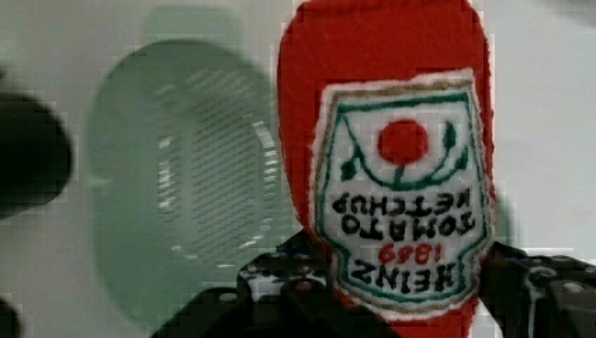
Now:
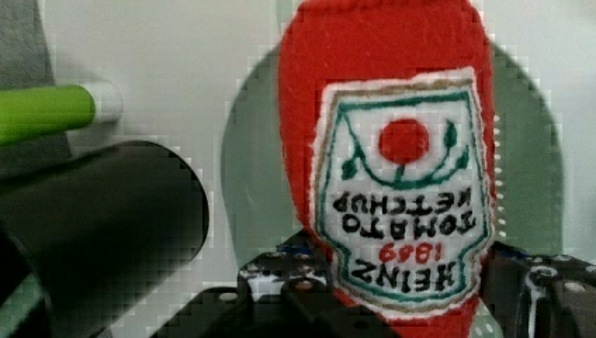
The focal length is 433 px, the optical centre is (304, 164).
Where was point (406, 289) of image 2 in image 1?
moved
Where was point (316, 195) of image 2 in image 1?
moved
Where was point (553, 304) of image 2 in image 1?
on the gripper
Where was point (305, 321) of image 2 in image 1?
on the gripper
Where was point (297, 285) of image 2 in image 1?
on the gripper
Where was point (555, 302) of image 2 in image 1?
on the gripper
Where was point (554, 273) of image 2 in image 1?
on the gripper
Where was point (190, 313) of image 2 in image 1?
on the gripper
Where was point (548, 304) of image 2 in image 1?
on the gripper
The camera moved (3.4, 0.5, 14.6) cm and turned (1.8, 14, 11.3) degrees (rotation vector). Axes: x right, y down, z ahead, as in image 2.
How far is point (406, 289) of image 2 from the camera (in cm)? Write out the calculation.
Same point in image 1: it moved, so can't triangulate
Depth ~ 14.1 cm
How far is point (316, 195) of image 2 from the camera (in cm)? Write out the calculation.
Same point in image 1: it moved, so can't triangulate
Depth ~ 13.8 cm
